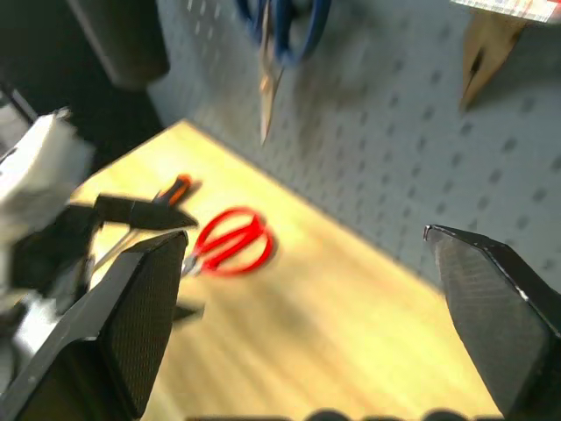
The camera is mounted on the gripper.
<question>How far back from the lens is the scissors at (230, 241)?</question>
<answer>39.7 centimeters.</answer>
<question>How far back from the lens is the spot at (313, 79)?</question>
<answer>26.9 centimeters.</answer>
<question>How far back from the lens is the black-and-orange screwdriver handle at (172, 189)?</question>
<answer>44.7 centimeters.</answer>
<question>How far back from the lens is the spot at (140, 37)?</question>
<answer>31.0 centimeters.</answer>
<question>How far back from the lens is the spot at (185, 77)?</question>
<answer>47.0 centimeters.</answer>
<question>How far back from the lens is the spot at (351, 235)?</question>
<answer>37.5 centimeters.</answer>
